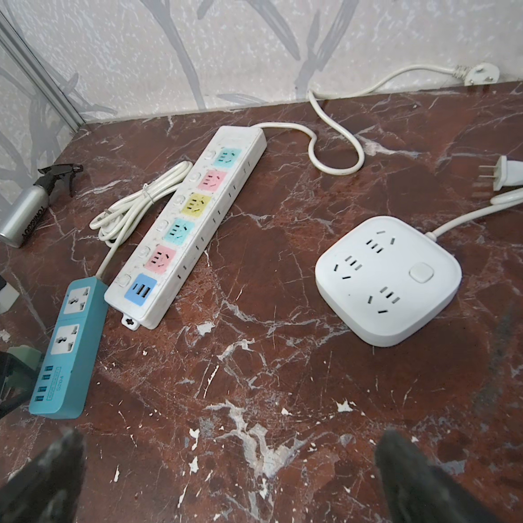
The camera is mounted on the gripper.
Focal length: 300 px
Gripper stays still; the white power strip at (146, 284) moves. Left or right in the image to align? right
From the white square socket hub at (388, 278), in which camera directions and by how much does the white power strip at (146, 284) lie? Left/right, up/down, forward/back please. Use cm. left 23.8 centimetres, down 0.9 centimetres, forward 10.1 centimetres
